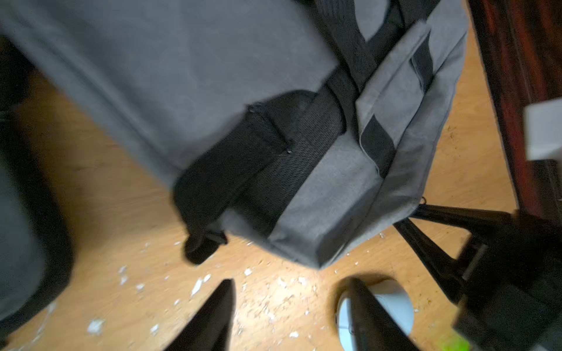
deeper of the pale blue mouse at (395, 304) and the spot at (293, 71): the pale blue mouse at (395, 304)
